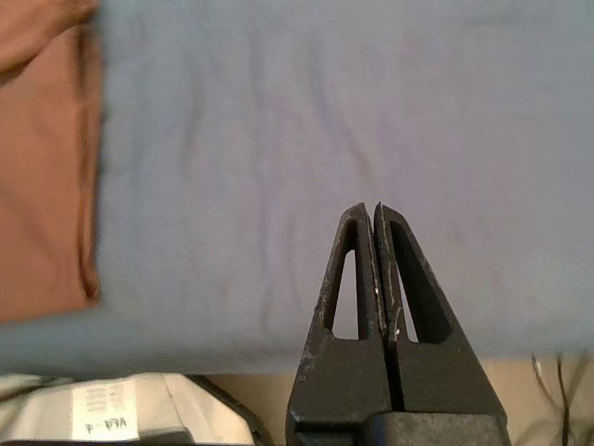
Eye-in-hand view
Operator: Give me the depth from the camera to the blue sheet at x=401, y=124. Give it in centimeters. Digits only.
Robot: 37.5
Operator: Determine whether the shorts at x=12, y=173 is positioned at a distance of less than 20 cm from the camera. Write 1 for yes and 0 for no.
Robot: 0
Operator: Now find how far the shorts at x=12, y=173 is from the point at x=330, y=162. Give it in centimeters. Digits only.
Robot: 30.5
